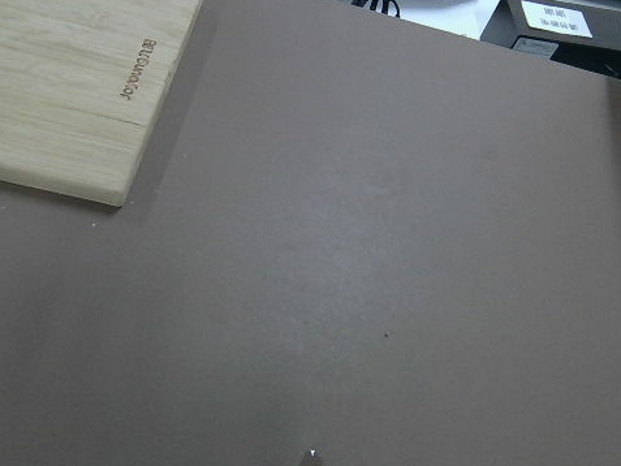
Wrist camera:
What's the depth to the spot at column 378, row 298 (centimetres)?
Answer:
41.7 cm
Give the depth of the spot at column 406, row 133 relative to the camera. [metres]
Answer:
0.511 m
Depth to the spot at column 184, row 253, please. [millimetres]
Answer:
405 mm
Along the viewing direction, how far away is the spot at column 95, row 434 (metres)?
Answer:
0.331 m
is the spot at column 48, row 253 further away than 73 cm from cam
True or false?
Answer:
false
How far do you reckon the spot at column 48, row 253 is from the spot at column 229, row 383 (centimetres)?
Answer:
14.5 cm
